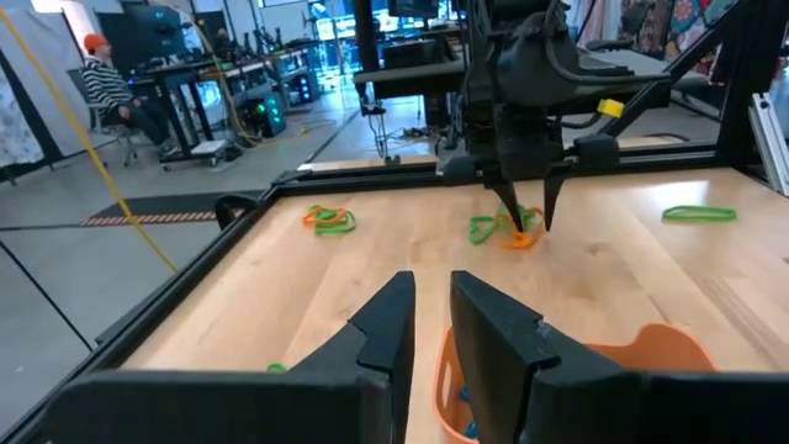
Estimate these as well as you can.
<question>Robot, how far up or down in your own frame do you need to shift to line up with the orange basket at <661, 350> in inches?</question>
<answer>down: 4.2 inches</answer>
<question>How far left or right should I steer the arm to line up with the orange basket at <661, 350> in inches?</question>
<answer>right: 6.3 inches</answer>
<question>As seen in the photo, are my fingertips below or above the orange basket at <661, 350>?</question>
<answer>above</answer>
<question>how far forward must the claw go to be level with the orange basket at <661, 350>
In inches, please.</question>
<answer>4.6 inches</answer>
